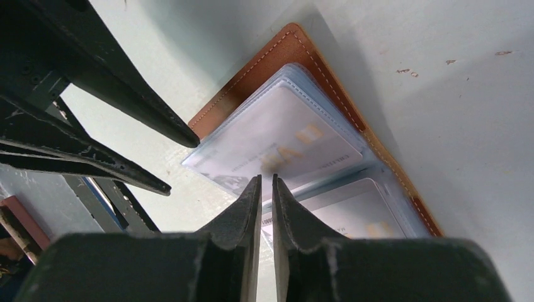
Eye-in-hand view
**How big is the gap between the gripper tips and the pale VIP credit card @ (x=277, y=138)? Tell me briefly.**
approx 3.1 centimetres

